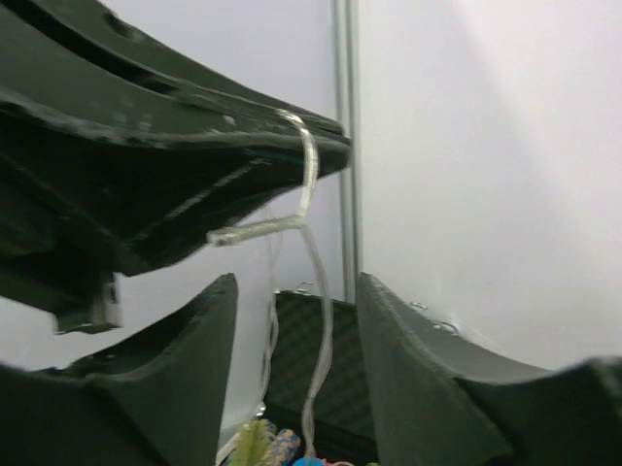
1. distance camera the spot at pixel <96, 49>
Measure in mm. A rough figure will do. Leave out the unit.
90
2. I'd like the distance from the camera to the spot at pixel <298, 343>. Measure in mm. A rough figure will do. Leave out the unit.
689
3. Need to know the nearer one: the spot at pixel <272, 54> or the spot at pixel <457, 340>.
spot at pixel <457, 340>
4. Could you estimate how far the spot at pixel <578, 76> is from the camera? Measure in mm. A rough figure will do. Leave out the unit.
366
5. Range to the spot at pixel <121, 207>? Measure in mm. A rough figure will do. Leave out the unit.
113
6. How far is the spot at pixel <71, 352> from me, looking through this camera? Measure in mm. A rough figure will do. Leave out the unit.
640
